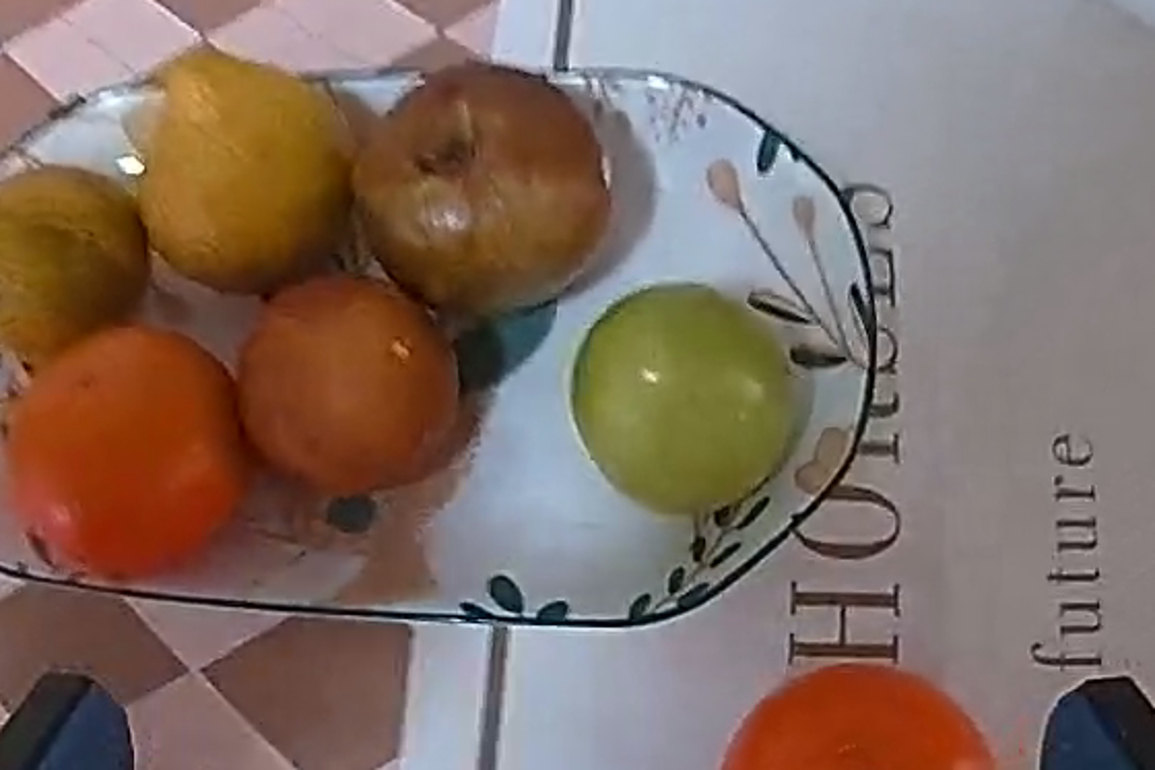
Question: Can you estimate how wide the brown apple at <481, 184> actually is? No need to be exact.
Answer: about 6 centimeters

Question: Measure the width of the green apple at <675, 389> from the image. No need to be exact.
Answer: about 5 centimeters

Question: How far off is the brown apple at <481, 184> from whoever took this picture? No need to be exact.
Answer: about 30 centimeters

